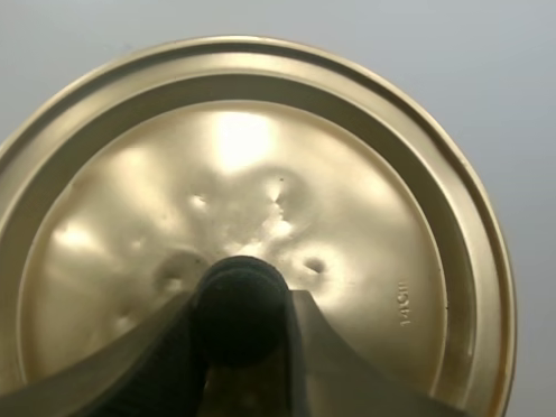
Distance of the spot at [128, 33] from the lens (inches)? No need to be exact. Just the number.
17
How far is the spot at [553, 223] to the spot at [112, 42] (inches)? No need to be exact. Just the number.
18
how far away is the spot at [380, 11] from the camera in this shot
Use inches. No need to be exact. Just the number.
16
